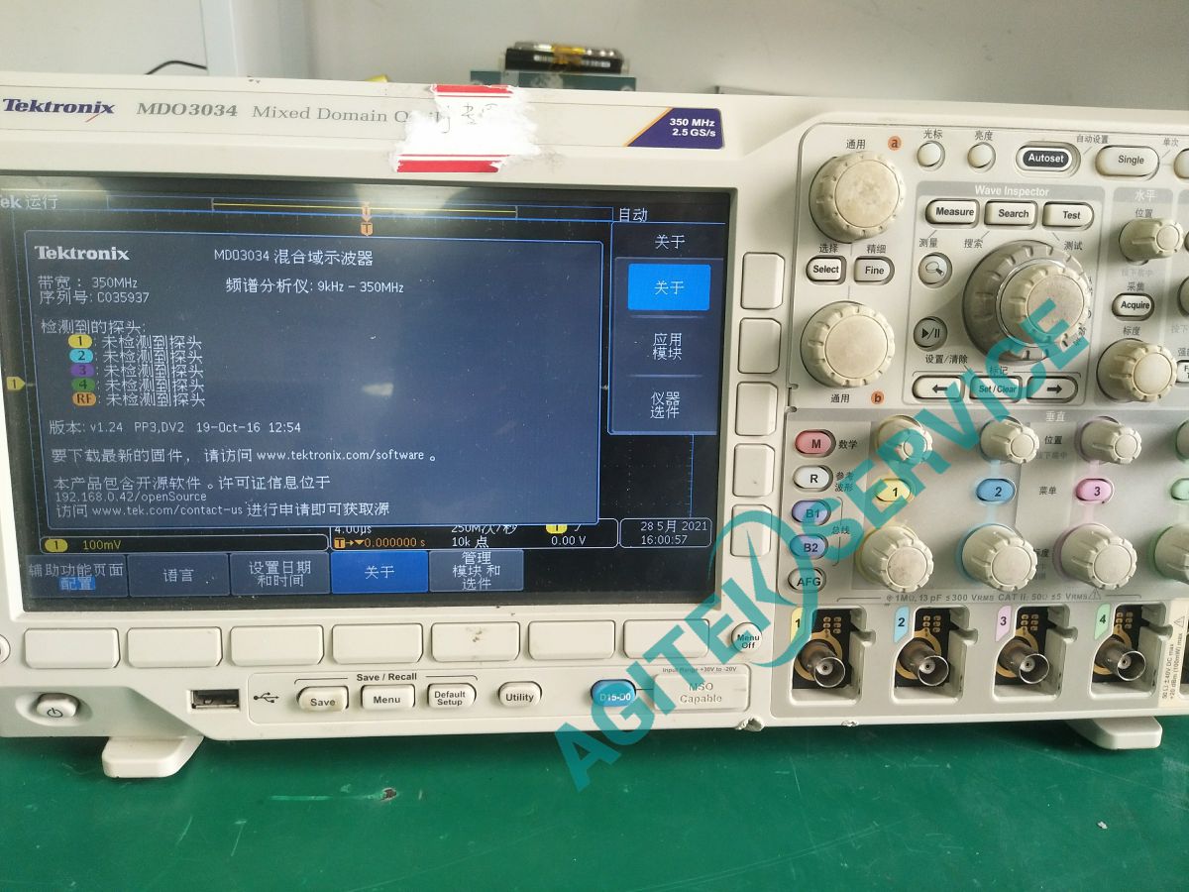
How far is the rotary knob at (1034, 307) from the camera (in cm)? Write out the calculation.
Edges: (962, 298), (1091, 298)
True size: about 3.6 cm
Apparent size = 1091 - 962 = 129 px
Focal length: about 890 px
Distance = focal length * true size / apparent size = 890 * 3.6 / 129 = 24.8 cm
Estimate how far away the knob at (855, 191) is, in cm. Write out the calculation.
Edges: (808, 197), (902, 197)
True size: about 2.6 cm
Apparent size = 902 - 808 = 94 px
Distance = focal length * true size / apparent size = 890 * 2.6 / 94 = 24.6 cm
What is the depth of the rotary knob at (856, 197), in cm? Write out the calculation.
Edges: (808, 196), (903, 196)
True size: about 2.6 cm
Apparent size = 903 - 808 = 95 px
Distance = focal length * true size / apparent size = 890 * 2.6 / 95 = 24.4 cm
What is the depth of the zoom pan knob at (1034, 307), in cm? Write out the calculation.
Edges: (962, 298), (1091, 298)
True size: about 3.6 cm
Apparent size = 1091 - 962 = 129 px
Distance = focal length * true size / apparent size = 890 * 3.6 / 129 = 24.8 cm
